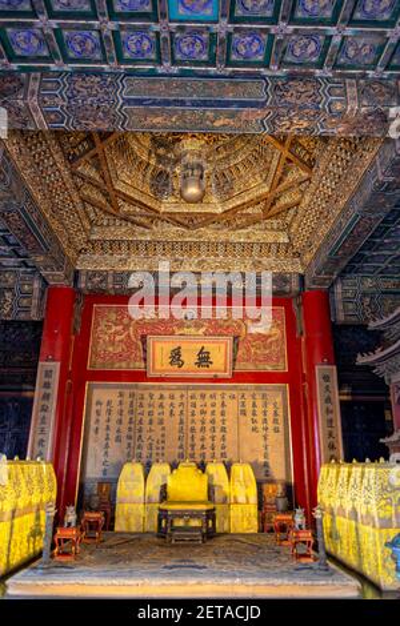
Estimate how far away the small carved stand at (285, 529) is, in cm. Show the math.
Edge pixels: (284, 513), (284, 545)
Physical span ≈ 36.1 cm
Span in pixels = 545 - 513 = 32 px
Focal length ≈ 440 px
Distance = focal length × physical span / span in pixels = 440 × 36.1 / 32 = 496.4 cm
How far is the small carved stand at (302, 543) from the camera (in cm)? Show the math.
Edge pixels: (303, 529), (303, 562)
Physical span ≈ 30.5 cm
Span in pixels = 562 - 529 = 33 px
Distance = focal length × physical span / span in pixels = 440 × 30.5 / 33 = 406.7 cm
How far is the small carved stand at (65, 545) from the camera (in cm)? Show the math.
Edge pixels: (67, 526), (67, 559)
Physical span ≈ 29.9 cm
Span in pixels = 559 - 526 = 33 px
Distance = focal length × physical span / span in pixels = 440 × 29.9 / 33 = 398.7 cm
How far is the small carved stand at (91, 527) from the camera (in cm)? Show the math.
Edge pixels: (92, 510), (92, 542)
Physical span ≈ 36.3 cm
Span in pixels = 542 - 510 = 32 px
Distance = focal length × physical span / span in pixels = 440 × 36.3 / 32 = 499.1 cm
